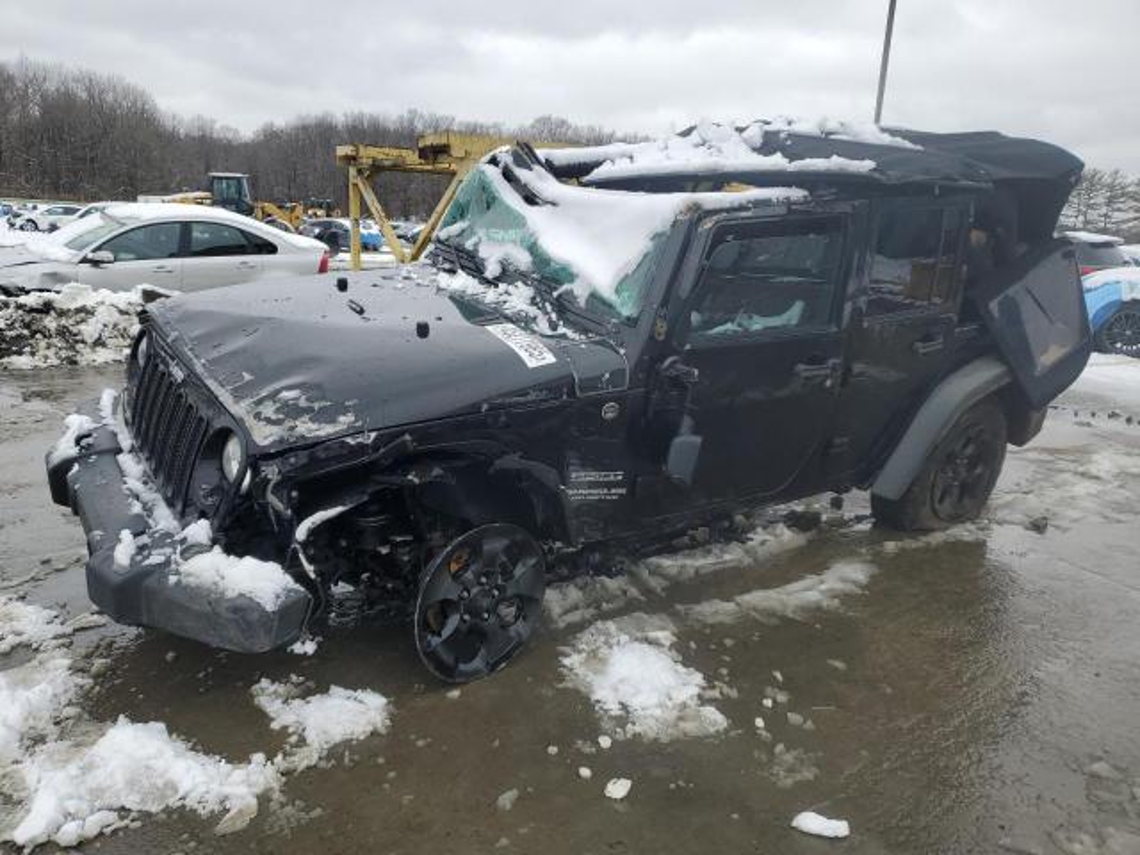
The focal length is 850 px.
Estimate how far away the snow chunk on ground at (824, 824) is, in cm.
271.5
